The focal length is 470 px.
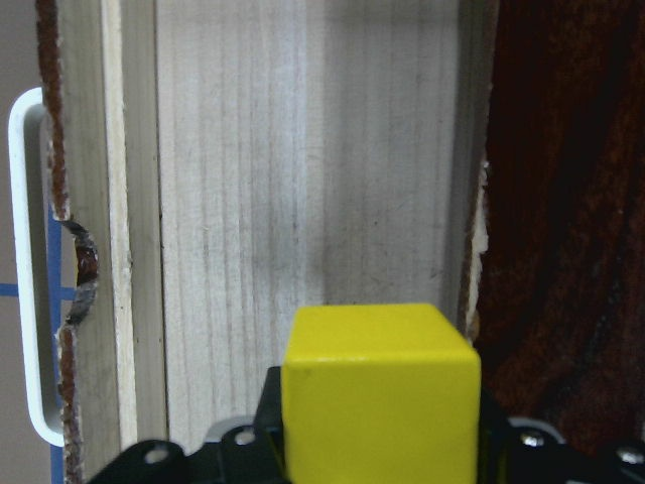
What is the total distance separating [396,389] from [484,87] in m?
0.10

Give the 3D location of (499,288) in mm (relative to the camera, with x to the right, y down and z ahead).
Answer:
(58, 16, 163)

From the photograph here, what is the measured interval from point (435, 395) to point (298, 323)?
4.9 centimetres

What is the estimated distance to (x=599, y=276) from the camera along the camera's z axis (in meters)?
0.17

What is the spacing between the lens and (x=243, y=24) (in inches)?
9.19

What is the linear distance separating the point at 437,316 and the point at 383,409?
4.3 centimetres

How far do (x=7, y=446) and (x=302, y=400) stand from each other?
0.38m

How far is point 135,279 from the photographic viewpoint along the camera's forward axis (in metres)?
0.22

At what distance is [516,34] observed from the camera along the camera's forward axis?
152mm

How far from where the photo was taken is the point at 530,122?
15.6 centimetres

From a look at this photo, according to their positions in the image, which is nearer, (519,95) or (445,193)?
(519,95)

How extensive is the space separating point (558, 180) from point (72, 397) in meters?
0.20

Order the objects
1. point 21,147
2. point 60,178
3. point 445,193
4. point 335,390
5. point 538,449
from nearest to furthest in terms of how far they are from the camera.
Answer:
point 538,449, point 335,390, point 60,178, point 21,147, point 445,193

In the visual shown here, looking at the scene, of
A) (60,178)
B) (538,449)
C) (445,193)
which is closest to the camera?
(538,449)

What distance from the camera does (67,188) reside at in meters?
0.17

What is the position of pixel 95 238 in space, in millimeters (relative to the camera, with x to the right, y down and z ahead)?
(-98, -1, 196)

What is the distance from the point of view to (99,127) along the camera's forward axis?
0.19 meters

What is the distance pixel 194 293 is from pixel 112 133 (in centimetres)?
9.2

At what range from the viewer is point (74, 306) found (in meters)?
0.19

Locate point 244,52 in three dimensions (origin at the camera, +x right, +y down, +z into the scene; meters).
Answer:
(-0.043, -0.094, 0.235)

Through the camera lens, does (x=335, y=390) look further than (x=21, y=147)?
No

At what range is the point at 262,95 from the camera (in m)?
0.24

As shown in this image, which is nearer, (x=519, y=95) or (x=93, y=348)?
(x=519, y=95)
